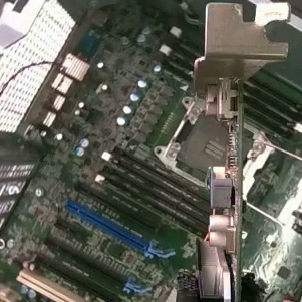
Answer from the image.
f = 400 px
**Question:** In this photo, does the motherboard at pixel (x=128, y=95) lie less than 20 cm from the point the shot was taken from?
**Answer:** No

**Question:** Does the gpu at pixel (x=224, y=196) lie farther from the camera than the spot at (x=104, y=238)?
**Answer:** No

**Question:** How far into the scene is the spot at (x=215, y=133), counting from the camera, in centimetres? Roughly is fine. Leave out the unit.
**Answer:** 38

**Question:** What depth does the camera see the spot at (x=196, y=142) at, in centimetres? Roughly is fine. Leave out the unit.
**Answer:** 38

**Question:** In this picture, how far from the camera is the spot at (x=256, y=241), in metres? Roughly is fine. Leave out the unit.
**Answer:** 0.38

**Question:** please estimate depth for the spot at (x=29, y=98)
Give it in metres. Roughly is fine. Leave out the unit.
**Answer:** 0.36

